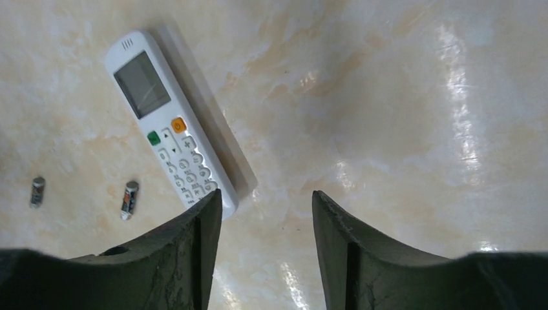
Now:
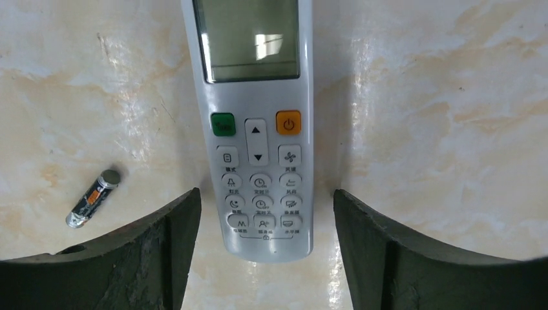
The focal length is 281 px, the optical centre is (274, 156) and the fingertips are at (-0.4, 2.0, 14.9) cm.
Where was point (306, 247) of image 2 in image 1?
[228, 204]
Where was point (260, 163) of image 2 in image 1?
[177, 153]
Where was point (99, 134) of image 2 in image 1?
[123, 162]
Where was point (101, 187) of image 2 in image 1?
[128, 191]
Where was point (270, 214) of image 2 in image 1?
[198, 184]
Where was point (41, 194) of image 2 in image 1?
[110, 203]
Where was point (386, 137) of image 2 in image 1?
[259, 119]
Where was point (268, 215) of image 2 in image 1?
[197, 186]
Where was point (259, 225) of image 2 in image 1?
[195, 193]
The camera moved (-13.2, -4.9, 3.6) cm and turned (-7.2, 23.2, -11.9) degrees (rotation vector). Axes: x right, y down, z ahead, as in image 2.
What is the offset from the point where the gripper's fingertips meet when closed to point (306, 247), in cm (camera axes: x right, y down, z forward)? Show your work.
In image 1: (228, 204)
Lens distortion: small
Without the rotation = (228, 204) rotated by (7.2, -23.2, 11.9) degrees = (90, 148)
Parallax in x = 90 − 306 = -216 px
Pixels from centre = 90 − 274 = -184 px
Depth = (focal length × move right − pixels from centre × move ahead) / parallax = (281 × (-13.2) − (-184) × 3.6) / (-216) = (-3709.2 − (-662.4)) / (-216) = -3046.8 / (-216) = 14.1 cm
Right of the camera = (x − centre x) × depth / focal length = (306 − 274) × 14.1 / 281 = 1.6 cm
Down from the camera = (y − centre y) × depth / focal length = (247 − 156) × 14.1 / 281 = 4.6 cm
Offset = (right, down, depth) − fingertips = (1.6, 4.6, 14.1) − (-0.4, 2.0, 14.9) = (2.0, 2.6, -0.8) cm
Between the fingers? maybe
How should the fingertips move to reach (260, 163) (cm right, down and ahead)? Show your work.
In image 1: (177, 153)
Lens distortion: small
Without the rotation = (177, 153) rotated by (7.2, -23.2, 11.9) degrees = (25, 71)
Parallax in x = 25 − 260 = -235 px
Pixels from centre = 25 − 274 = -249 px
Depth = (focal length × move right − pixels from centre × move ahead) / parallax = (281 × (-13.2) − (-249) × 3.6) / (-235) = (-3709.2 − (-896.4)) / (-235) = -2812.8 / (-235) = 12.0 cm
Right of the camera = (x − centre x) × depth / focal length = (260 − 274) × 12.0 / 281 = -0.6 cm
Down from the camera = (y − centre y) × depth / focal length = (163 − 156) × 12.0 / 281 = 0.3 cm
Offset = (right, down, depth) − fingertips = (-0.6, 0.3, 12.0) − (-0.4, 2.0, 14.9) = (-0.2, -1.7, -2.9) cm
Between the fingers? no
